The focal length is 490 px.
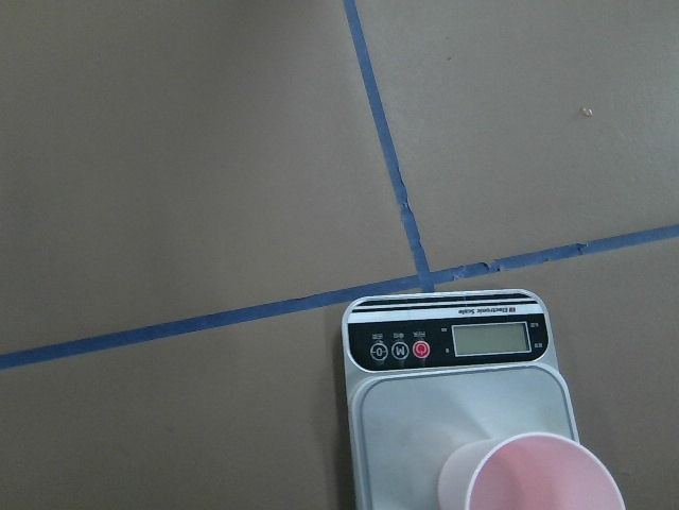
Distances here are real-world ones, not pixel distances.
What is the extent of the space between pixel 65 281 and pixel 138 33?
21.3 centimetres

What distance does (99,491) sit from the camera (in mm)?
322

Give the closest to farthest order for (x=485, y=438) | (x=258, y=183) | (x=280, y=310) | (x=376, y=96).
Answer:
(x=485, y=438) < (x=280, y=310) < (x=258, y=183) < (x=376, y=96)

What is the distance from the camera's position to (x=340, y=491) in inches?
13.05

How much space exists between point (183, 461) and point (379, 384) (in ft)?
0.46

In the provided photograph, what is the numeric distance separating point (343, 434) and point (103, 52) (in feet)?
1.17

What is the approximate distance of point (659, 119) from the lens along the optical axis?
0.43 metres

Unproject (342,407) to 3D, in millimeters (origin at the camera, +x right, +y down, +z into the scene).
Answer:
(1, 105, 346)

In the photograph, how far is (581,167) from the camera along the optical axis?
411 mm

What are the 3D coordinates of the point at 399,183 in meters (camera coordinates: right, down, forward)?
(0.048, -0.060, 0.395)

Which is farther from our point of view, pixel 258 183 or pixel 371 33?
pixel 371 33

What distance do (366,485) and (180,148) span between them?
0.28 m

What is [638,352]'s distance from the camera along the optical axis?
37.4cm

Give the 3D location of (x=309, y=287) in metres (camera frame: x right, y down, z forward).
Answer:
(-0.023, 0.022, 0.367)

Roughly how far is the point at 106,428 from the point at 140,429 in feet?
0.07

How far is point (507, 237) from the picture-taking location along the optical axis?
39.0 centimetres

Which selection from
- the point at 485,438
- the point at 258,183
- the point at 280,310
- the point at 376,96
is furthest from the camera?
the point at 376,96

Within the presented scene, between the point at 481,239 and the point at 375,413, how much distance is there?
0.16 m

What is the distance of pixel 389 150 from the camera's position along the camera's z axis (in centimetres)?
40.2

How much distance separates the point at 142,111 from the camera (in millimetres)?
393

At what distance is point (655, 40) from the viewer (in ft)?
1.48

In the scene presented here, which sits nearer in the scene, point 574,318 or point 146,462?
point 146,462
